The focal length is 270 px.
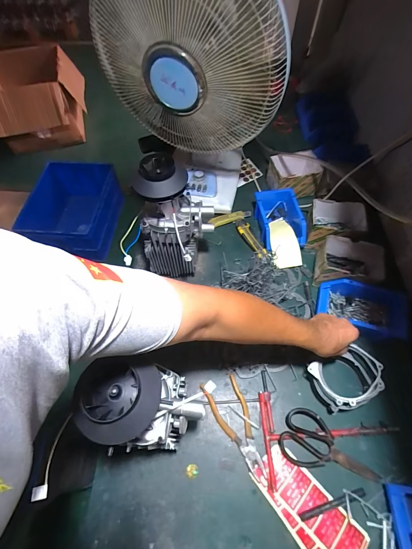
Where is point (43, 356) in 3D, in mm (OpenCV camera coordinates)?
(-104, 53, 176)

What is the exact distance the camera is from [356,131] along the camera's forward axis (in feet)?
3.013

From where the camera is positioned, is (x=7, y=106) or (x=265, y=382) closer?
(x=265, y=382)

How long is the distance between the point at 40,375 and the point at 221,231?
27.75 inches

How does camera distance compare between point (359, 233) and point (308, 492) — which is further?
point (359, 233)

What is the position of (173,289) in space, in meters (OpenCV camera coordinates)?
(-0.038, 0.018, 0.315)

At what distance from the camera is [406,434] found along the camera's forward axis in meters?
0.571

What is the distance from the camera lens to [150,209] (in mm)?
620

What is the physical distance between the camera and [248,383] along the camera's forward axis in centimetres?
62.5

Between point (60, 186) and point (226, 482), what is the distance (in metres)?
1.704

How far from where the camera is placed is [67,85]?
6.656ft

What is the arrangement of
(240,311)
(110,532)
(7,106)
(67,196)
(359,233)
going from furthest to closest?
1. (7,106)
2. (67,196)
3. (359,233)
4. (110,532)
5. (240,311)

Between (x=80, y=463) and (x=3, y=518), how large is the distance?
1.976ft

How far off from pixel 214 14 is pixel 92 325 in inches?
22.79

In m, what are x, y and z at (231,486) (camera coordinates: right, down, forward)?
(0.051, 0.417, 0.539)

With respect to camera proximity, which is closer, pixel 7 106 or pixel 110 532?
pixel 110 532

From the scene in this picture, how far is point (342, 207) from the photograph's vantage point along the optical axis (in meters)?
0.790

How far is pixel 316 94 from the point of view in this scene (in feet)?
3.613

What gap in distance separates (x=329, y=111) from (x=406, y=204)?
24.28 inches

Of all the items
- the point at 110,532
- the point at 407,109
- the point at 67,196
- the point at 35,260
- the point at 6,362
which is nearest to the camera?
the point at 6,362

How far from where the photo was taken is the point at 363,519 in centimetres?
50.7

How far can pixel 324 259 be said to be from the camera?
67.7 cm

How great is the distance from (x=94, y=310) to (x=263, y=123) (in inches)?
23.07
